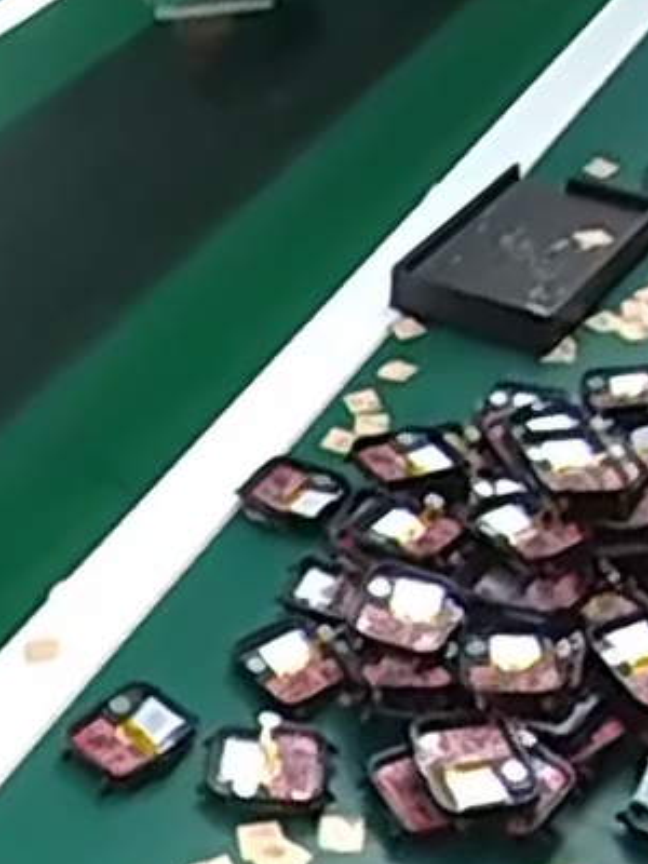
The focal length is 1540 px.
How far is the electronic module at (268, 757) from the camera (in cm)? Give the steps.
Edge pixels: (206, 768), (333, 767)
Actual span ≈ 4.7 cm
Apparent span = √((333 - 206)² + (768 - 767)²) = 127 px
Distance = focal length × actual span / apparent span = 1540 × 4.7 / 127 = 57.0 cm
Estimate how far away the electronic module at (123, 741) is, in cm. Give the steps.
Edge pixels: (88, 770), (175, 701)
Actual span ≈ 4.2 cm
Apparent span = √((175 - 88)² + (770 - 701)²) = 111 px
Distance = focal length × actual span / apparent span = 1540 × 4.2 / 111 = 58.3 cm
